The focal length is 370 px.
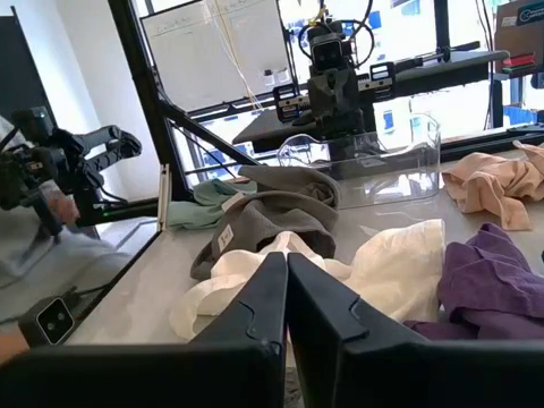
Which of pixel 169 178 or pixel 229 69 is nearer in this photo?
pixel 169 178

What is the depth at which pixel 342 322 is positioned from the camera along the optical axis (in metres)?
0.066

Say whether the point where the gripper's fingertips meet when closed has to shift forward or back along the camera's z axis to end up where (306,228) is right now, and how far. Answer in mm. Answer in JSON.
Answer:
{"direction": "forward", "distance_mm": 313}

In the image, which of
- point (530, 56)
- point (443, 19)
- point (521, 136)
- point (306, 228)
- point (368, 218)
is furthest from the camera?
point (530, 56)

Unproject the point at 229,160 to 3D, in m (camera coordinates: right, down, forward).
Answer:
(-0.096, -0.098, 0.829)

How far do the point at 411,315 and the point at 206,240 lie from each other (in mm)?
375

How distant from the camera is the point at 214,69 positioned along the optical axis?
3.212 metres

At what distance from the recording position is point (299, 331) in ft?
0.281

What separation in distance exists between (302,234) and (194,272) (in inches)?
5.81

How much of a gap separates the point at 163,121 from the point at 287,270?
71.1 centimetres

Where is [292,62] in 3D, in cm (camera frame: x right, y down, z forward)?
(17.3, -118.3, 310.4)

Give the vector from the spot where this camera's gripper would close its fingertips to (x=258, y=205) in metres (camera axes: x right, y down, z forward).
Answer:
(-0.023, -0.017, 0.386)

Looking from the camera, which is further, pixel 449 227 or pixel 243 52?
pixel 243 52

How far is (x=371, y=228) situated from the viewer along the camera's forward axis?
52.3 centimetres

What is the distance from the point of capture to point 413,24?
9.664ft

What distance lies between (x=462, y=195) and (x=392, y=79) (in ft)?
0.652

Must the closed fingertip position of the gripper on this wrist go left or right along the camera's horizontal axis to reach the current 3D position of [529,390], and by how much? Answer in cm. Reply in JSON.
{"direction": "right", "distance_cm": 2.0}

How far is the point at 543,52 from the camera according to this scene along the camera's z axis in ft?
6.600

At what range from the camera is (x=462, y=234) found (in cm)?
45.5

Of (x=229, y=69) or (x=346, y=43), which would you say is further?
(x=229, y=69)

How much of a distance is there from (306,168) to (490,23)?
2.101m

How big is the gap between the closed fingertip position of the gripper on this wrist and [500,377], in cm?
7.5

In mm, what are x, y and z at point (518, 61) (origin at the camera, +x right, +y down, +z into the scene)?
(1338, -773, 2057)

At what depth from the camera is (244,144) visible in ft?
3.822

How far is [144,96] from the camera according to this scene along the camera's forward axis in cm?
72.6

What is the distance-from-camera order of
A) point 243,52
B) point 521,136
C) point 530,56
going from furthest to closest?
point 243,52 → point 530,56 → point 521,136

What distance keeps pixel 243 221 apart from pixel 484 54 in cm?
89.9
